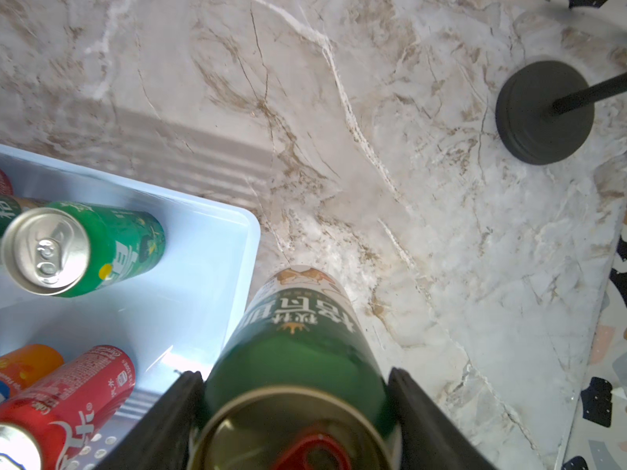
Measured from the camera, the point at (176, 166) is 282 mm away.
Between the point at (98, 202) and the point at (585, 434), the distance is 661 mm.
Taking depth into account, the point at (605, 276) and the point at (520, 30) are 304 mm apart.
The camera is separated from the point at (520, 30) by 336 mm.
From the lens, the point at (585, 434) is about 376 mm away.
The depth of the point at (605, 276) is 359 mm.
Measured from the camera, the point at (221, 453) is 66 mm away.
